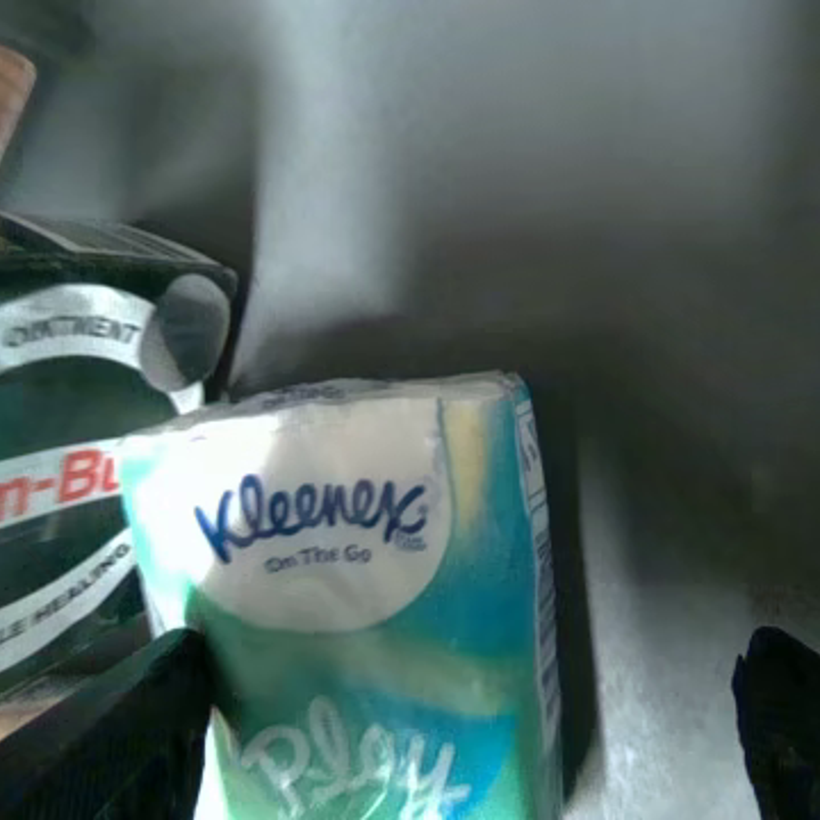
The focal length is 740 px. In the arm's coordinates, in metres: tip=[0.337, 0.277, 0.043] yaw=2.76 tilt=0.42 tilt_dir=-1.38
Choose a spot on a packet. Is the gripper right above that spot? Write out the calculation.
Packet: at (335, 499)
Spot straight below the gripper: (458, 672)
Error right in the picture: about -0.010 m
Error up in the picture: about 0.026 m
Picture right, in the arm's axes = (cos(yaw), sin(yaw)) = (cos(2.76), sin(2.76)) = (-0.928, 0.372)
Picture up, in the arm's axes = (-sin(yaw), cos(yaw)) = (-0.372, -0.928)
Move = error right * picture right + error up * picture up = -0.010 * (-0.928, 0.372) + 0.026 * (-0.372, -0.928) = (0.000, -0.028) m
Target = tip + move = (0.337, 0.277) + (0.000, -0.028) = (0.337, 0.249) m
Distance to move = sqrt(0.000^2 + (-0.028)^2) = 0.028 m
Lined up (within 0.02 m)? 0.028 >= 0.02, so no
